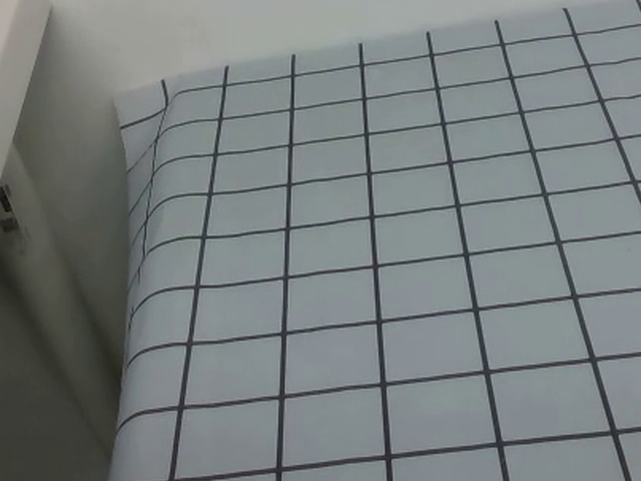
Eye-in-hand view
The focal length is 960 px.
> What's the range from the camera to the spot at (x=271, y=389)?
I'd estimate 0.501 m.
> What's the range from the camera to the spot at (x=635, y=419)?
I'd estimate 0.446 m.
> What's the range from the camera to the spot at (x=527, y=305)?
I'd estimate 0.512 m.
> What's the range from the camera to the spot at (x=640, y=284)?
I'd estimate 0.508 m.
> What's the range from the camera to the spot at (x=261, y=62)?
I'd estimate 0.759 m.
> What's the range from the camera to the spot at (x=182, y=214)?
I'd estimate 0.632 m.
